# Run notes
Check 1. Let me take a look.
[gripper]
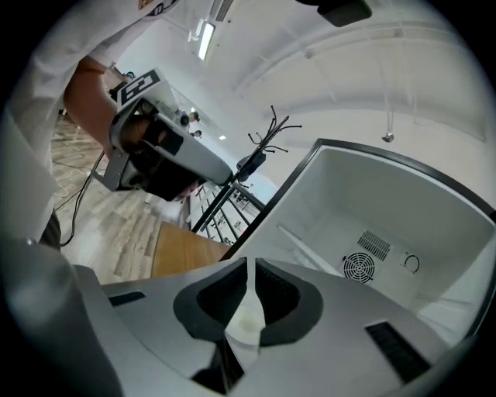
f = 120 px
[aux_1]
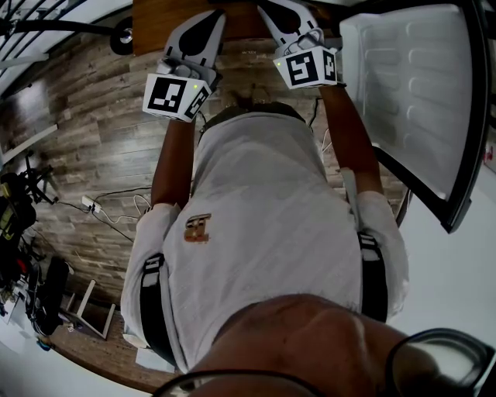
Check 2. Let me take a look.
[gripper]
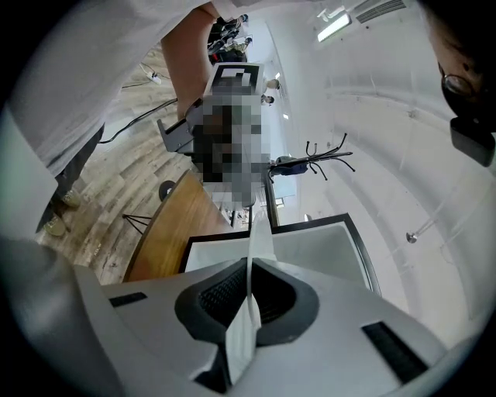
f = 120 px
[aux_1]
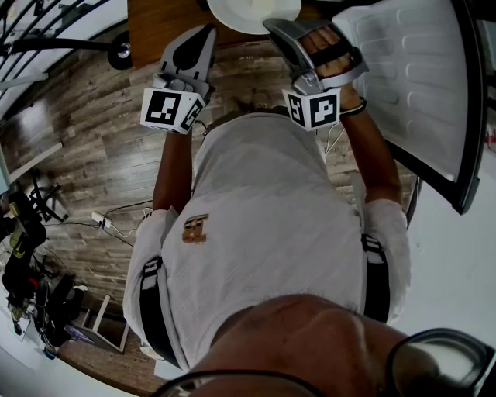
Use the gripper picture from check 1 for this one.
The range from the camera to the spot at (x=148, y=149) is 9.9cm.
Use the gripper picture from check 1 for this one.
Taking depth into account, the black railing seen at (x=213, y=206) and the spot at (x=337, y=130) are 398.3cm apart.
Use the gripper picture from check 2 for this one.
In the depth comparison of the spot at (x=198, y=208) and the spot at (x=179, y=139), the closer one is the spot at (x=179, y=139).
